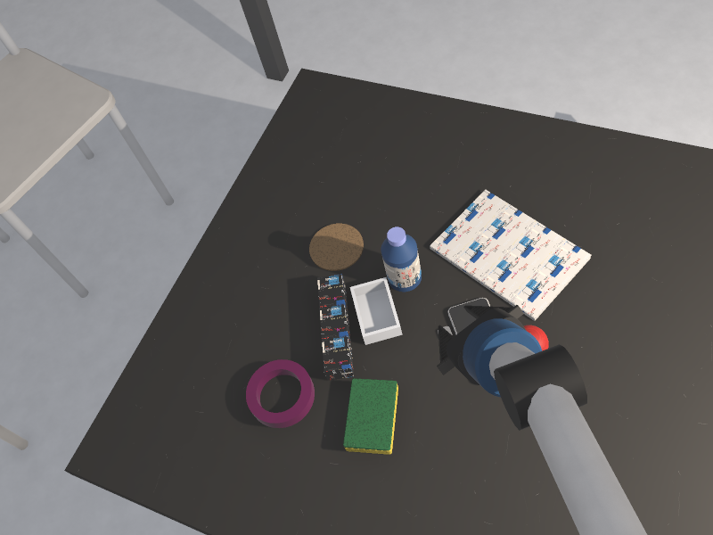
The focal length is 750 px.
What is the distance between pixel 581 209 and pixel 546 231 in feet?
0.27

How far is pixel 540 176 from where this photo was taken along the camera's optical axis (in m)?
1.40

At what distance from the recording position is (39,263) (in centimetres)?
228.5

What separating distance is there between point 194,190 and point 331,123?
3.013 ft

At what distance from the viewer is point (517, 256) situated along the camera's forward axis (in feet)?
4.28

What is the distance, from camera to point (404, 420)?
1.19 metres

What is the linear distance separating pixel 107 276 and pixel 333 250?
1096 millimetres

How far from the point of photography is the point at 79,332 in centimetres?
213.4

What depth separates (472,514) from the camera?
110.4 centimetres

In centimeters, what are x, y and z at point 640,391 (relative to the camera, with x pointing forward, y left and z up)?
(115.8, -44.0, -19.3)

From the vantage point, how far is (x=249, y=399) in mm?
1229

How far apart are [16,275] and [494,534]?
1753mm

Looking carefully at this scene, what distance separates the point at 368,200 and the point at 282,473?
1.760ft

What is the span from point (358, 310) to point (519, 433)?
0.33 m

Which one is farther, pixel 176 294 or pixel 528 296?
pixel 176 294

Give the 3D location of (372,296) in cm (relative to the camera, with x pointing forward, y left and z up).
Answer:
(131.5, -2.9, -5.1)

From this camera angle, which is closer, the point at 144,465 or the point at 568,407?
the point at 568,407

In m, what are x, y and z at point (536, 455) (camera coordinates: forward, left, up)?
(1.133, -0.273, -0.285)

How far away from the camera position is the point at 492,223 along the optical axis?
53.00 inches

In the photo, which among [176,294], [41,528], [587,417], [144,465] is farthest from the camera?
[41,528]

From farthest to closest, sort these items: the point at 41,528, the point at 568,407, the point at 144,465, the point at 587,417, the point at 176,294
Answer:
the point at 41,528 → the point at 176,294 → the point at 144,465 → the point at 587,417 → the point at 568,407

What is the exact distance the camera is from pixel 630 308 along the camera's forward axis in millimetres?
1232

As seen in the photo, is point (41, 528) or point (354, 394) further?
point (41, 528)
